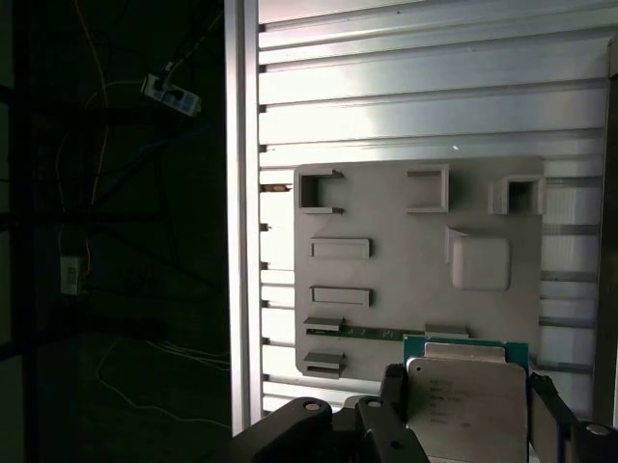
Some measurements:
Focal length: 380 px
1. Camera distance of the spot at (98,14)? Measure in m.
1.30 meters
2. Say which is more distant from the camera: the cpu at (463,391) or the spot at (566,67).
The spot at (566,67)
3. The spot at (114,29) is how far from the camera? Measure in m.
1.28 meters
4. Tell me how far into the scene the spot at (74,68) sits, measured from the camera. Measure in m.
1.34 meters
